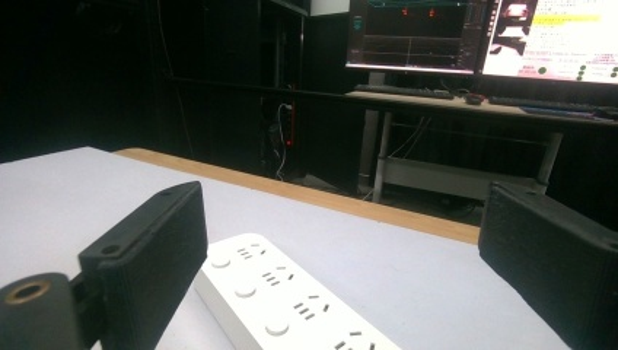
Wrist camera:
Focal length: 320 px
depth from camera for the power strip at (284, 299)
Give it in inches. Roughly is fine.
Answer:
9
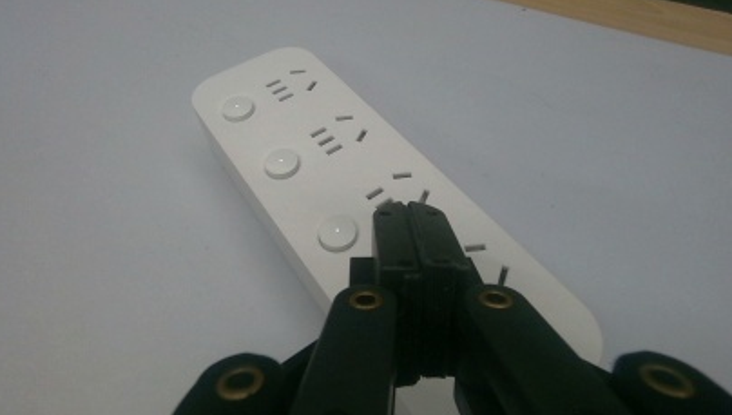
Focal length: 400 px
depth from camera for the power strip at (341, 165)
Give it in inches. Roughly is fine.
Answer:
7
